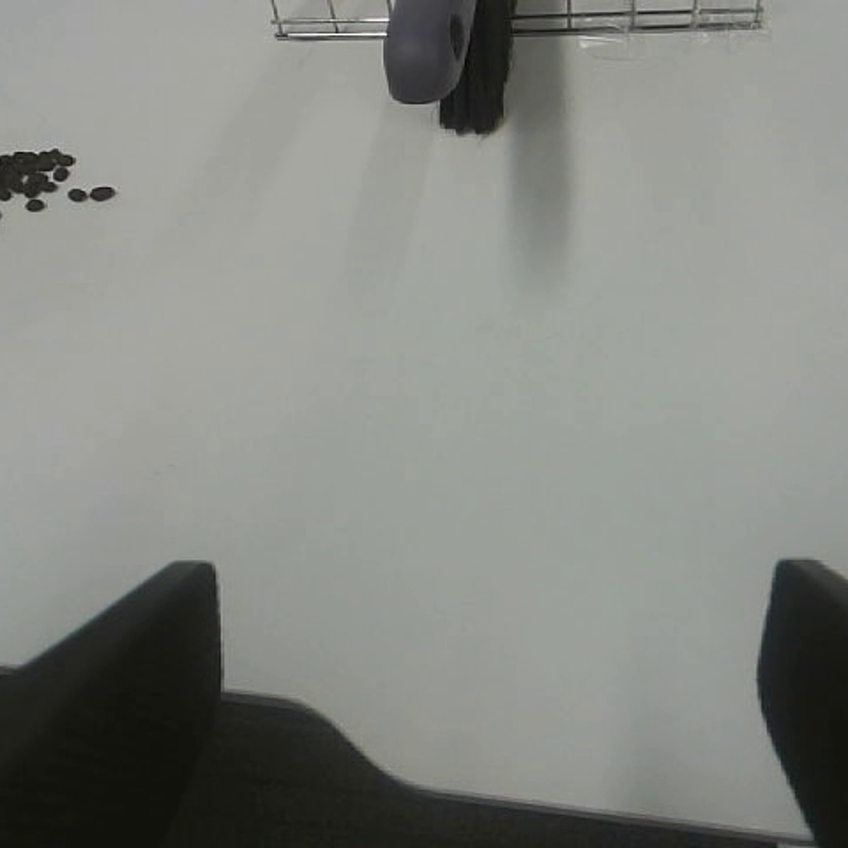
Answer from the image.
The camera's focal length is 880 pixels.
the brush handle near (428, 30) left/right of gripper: left
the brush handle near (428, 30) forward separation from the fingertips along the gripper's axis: 26.1 centimetres
